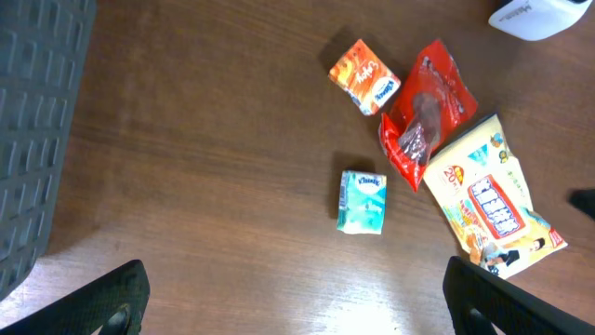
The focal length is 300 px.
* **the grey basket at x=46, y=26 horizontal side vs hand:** Left.
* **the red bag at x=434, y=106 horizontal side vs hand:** Right.
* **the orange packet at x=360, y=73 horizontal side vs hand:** Right.
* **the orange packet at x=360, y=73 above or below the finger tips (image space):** Above.
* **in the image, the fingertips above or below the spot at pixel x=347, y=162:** Below.
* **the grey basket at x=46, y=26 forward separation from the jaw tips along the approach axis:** 7 in.
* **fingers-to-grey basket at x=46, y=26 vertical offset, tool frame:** 3 in up.
